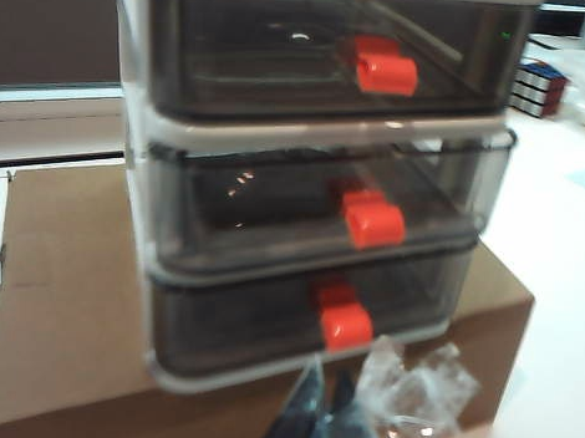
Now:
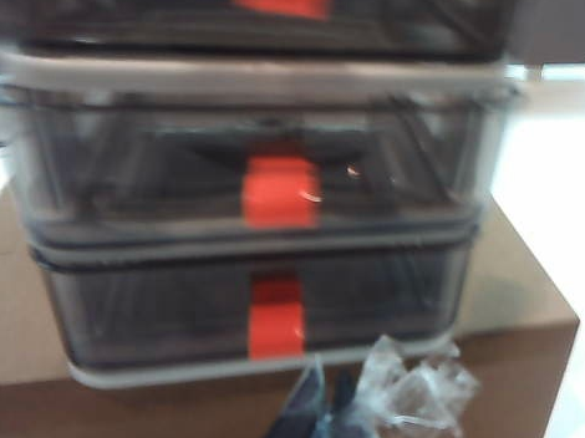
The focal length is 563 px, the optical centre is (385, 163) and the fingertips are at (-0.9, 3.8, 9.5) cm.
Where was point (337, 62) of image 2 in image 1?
[399, 119]
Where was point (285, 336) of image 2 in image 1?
[352, 330]
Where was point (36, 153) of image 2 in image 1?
[174, 199]
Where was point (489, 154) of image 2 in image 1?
[496, 182]
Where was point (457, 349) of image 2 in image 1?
[451, 330]
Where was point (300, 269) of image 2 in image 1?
[348, 277]
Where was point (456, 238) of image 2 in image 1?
[465, 245]
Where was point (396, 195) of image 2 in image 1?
[425, 215]
